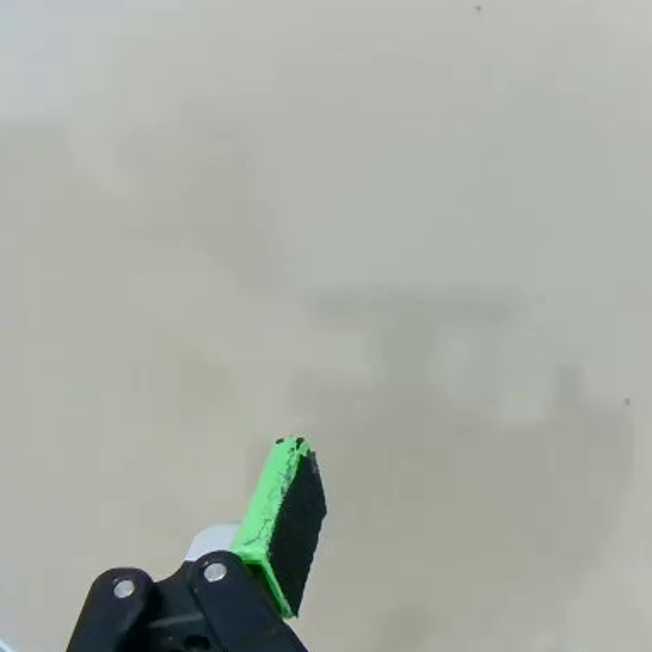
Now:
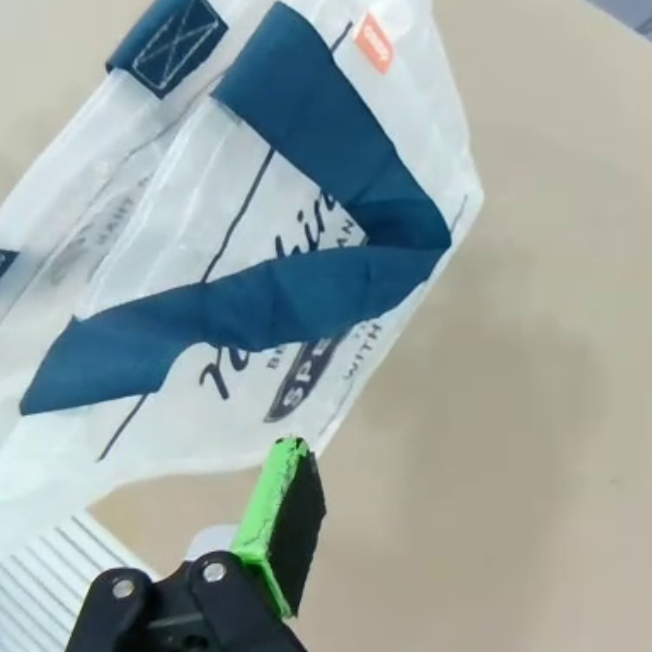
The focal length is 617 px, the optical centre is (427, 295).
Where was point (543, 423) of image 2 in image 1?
[557, 302]
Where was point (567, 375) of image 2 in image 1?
[592, 218]
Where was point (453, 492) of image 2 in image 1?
[399, 437]
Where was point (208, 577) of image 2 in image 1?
on the gripper
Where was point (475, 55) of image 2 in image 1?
out of view
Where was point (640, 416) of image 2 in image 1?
out of view
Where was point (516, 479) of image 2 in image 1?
[514, 407]
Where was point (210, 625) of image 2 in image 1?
on the gripper
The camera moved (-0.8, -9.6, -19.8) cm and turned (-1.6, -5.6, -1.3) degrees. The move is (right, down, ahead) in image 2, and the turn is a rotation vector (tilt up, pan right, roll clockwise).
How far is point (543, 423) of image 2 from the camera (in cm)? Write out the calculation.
In image 1: (557, 302)
Lens distortion: small
Without the rotation = (557, 302) rotated by (1.6, 5.6, 1.3) degrees = (622, 288)
Shift in y = 288 - 423 = -135 px
Pixels from centre = 288 - 295 = -7 px
Depth = (focal length * move down - pixels from centre * move ahead) / shift = (617 * (-9.6) - (-7) * (-19.8)) / (-135) = (-5923.2 - 138.6) / (-135) = -6061.8 / (-135) = 44.9 cm
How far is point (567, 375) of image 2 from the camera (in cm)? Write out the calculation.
In image 1: (592, 218)
Lens distortion: small
Without the rotation = (592, 218) rotated by (1.6, 5.6, 1.3) degrees = (661, 202)
Shift in y = 202 - 375 = -173 px
Pixels from centre = 202 - 295 = -93 px
Depth = (focal length * move down - pixels from centre * move ahead) / shift = (617 * (-9.6) - (-93) * (-19.8)) / (-173) = (-5923.2 - 1841.4) / (-173) = -7764.6 / (-173) = 44.9 cm
